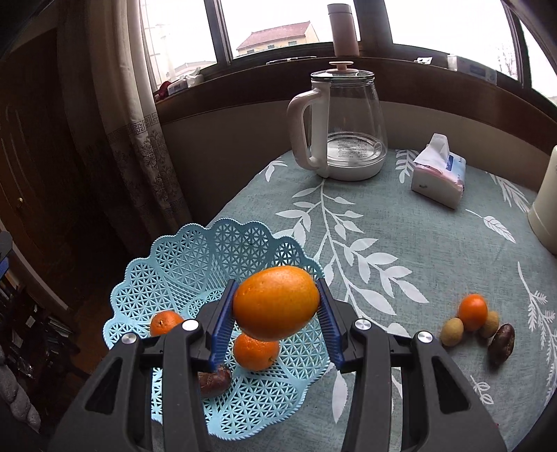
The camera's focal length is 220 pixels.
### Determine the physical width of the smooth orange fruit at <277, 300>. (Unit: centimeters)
About 4.1cm, judging by the image.

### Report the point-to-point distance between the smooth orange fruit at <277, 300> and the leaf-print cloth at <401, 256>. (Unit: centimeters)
The distance is about 20.1cm.

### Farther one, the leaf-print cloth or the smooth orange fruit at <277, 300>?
It's the leaf-print cloth.

